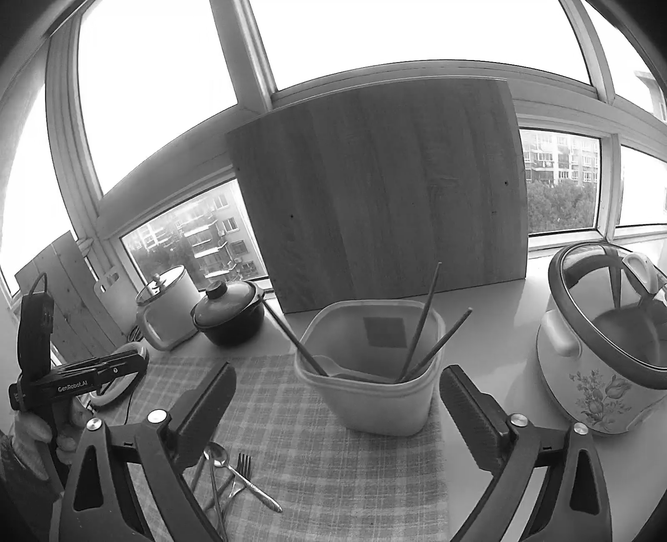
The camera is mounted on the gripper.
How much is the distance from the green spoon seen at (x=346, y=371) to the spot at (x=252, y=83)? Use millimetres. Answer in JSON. {"estimate_mm": 528}
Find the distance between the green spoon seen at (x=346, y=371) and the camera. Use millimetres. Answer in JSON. {"estimate_mm": 273}
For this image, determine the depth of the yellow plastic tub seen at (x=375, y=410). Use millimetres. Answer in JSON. {"estimate_mm": 229}
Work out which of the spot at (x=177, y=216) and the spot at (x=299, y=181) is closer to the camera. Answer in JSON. {"estimate": "spot at (x=299, y=181)"}
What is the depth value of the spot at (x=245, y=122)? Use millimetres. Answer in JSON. {"estimate_mm": 399}
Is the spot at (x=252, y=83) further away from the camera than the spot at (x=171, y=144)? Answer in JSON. {"estimate": false}
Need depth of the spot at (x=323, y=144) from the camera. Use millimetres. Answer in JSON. {"estimate_mm": 393}
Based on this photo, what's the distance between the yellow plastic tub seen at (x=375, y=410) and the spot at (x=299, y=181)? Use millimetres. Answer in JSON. {"estimate_mm": 385}
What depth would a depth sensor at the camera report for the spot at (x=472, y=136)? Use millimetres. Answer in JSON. {"estimate_mm": 342}
